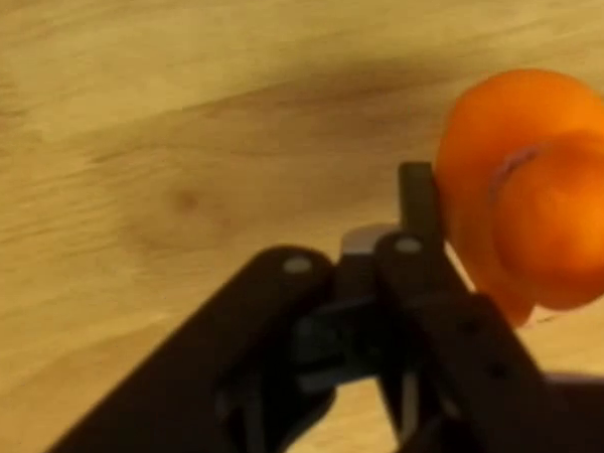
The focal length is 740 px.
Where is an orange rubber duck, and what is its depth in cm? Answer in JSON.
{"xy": [530, 166], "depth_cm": 13.2}
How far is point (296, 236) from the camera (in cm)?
25.4
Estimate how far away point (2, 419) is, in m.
0.277
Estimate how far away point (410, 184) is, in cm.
15.4
